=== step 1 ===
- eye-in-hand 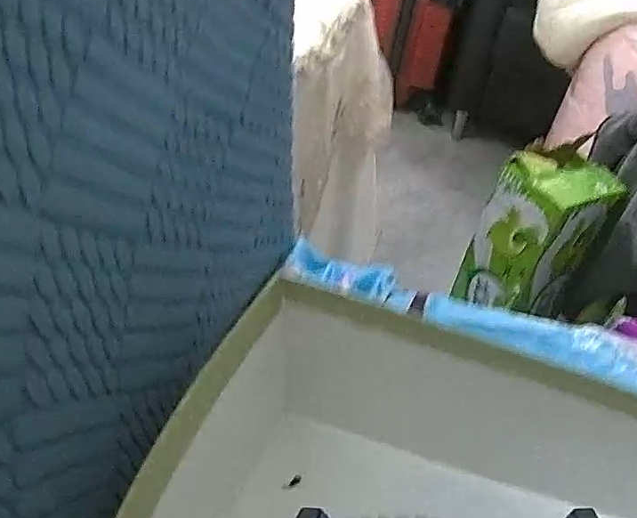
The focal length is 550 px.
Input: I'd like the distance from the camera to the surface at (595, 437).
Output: roughly 22.3 cm
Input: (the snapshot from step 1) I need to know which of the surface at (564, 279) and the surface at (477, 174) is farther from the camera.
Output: the surface at (477, 174)
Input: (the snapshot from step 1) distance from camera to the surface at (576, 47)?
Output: roughly 96.0 cm
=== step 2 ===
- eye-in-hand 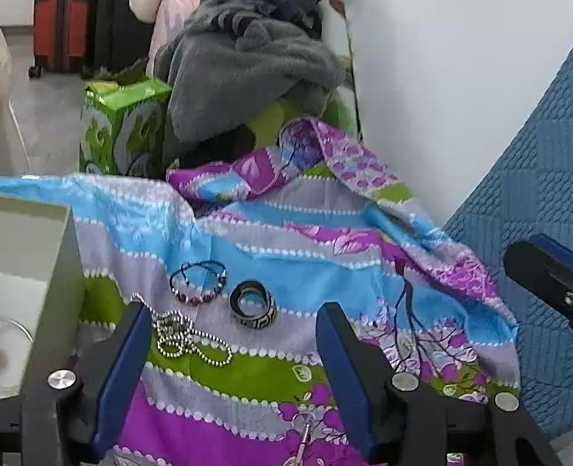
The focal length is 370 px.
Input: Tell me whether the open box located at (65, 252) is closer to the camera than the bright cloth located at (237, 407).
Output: yes
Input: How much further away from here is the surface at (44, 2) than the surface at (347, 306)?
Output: roughly 58.8 cm
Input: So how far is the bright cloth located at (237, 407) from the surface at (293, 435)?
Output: roughly 5.4 cm
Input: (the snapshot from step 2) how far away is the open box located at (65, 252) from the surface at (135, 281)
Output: roughly 11.1 cm
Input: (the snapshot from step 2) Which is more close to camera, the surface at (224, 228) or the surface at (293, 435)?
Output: the surface at (293, 435)
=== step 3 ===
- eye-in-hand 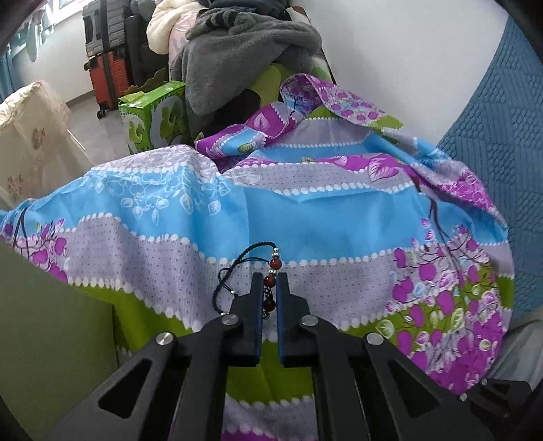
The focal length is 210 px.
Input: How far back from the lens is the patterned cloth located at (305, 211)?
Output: roughly 18.5 cm
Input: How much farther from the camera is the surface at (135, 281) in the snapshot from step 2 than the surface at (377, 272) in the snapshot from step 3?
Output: 15.0 cm
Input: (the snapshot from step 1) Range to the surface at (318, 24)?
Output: roughly 50.0 cm
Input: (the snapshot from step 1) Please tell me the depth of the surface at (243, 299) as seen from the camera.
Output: roughly 31.8 cm
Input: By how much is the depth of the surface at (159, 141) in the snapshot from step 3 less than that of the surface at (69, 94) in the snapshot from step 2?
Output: 69.9 cm
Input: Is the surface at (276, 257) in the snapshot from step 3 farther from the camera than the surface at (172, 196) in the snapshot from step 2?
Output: no
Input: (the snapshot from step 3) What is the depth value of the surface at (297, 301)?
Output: roughly 9.2 cm
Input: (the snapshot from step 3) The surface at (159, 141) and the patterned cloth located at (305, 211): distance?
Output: roughly 50.4 cm
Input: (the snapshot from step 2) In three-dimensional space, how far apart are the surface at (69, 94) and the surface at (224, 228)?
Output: roughly 123.6 cm
